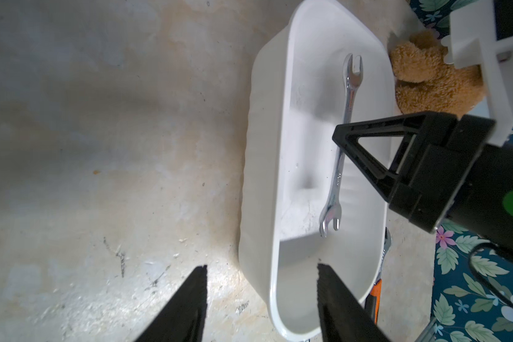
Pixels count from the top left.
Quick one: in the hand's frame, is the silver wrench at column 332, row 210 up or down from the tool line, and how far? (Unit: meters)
down by 0.062 m
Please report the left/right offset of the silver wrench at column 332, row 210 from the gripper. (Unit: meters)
right by 0.069 m
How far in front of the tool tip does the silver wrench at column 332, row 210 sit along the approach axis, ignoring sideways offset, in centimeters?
11.4 cm
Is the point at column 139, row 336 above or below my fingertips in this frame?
below
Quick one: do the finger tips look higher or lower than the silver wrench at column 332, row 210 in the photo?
lower
